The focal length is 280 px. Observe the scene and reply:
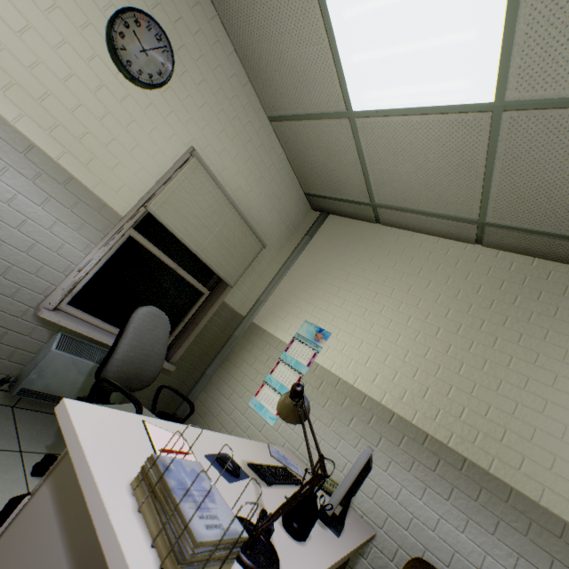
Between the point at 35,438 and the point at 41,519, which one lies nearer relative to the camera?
the point at 41,519

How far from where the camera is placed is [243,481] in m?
1.28

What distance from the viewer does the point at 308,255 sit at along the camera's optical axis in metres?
3.46

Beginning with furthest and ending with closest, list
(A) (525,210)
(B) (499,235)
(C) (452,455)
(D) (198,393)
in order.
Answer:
(D) (198,393) > (B) (499,235) > (A) (525,210) > (C) (452,455)

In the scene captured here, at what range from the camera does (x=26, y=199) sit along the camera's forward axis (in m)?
1.83

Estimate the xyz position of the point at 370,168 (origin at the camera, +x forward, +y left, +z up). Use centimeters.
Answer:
(263, -79, 107)

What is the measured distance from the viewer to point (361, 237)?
10.7 feet

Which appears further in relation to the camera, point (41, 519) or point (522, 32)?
point (522, 32)

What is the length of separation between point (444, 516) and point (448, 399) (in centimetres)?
72

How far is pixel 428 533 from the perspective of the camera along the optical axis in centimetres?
178

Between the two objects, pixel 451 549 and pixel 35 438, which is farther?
pixel 35 438

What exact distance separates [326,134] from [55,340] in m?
2.81

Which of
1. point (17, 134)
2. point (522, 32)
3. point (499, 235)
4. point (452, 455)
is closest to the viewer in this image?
point (522, 32)

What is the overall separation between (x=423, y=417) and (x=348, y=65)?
2575 mm

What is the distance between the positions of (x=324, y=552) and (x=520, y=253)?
2.61 m

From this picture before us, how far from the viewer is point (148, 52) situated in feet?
6.51

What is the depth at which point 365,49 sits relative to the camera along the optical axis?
1.82 meters

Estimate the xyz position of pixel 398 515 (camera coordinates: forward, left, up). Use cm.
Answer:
(189, -76, -153)

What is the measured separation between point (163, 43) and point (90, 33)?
1.48 ft

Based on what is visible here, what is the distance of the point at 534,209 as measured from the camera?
2.03m

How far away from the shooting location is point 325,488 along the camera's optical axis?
1922mm

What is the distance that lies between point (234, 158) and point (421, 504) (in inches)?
124

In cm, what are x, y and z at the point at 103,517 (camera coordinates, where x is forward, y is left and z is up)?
(67, 43, -55)
